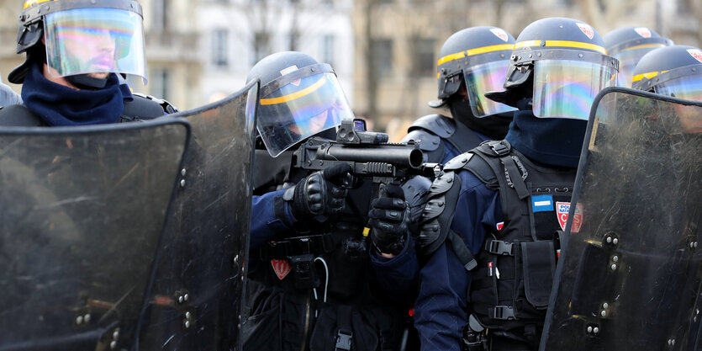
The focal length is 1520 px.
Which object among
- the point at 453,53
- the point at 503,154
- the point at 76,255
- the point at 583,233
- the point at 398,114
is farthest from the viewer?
the point at 398,114

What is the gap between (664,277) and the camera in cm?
525

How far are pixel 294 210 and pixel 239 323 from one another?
1128mm

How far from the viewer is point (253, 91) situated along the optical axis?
4.89m

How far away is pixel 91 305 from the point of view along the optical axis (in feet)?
13.0

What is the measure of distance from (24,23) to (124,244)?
197 centimetres

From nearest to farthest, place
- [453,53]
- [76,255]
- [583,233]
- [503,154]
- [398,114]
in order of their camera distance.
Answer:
[76,255] < [583,233] < [503,154] < [453,53] < [398,114]

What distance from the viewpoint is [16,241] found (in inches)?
147

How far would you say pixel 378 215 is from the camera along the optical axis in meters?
5.59

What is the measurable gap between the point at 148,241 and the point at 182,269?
0.39m

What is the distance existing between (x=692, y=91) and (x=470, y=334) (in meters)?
2.85

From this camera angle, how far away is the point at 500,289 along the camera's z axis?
5789 millimetres

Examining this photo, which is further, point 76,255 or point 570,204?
point 570,204

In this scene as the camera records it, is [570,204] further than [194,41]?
No

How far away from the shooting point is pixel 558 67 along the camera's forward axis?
593 cm

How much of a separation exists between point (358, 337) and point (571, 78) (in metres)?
1.42

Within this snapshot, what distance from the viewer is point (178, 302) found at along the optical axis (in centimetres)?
448

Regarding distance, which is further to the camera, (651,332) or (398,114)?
(398,114)

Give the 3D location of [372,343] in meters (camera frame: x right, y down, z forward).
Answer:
(0.09, 0.71, 6.37)

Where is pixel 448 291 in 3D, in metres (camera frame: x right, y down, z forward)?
(0.37, 0.44, 5.74)

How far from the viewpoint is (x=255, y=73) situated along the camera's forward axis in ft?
23.1

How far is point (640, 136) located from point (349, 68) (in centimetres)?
6233

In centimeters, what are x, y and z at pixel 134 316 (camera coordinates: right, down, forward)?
(-59, 38, 412)
